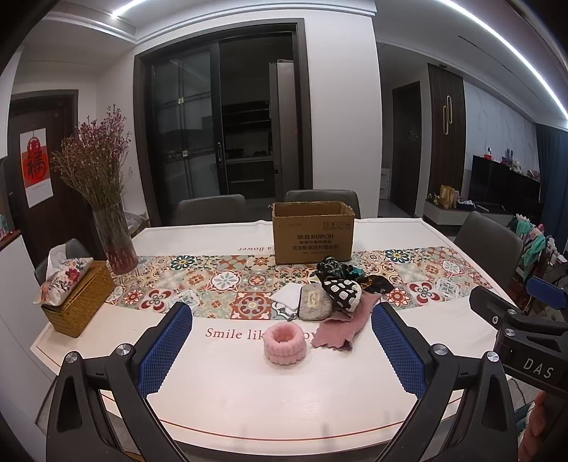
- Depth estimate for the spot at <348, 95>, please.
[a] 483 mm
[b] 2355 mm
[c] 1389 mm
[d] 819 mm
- c
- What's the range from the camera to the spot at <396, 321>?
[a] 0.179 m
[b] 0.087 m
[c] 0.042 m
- b
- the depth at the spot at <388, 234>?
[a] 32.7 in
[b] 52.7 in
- a
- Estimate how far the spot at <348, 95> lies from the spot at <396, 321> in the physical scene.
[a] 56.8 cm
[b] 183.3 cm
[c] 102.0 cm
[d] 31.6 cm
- b
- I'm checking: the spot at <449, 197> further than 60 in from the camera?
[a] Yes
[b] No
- a
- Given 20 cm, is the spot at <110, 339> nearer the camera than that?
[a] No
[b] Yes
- a
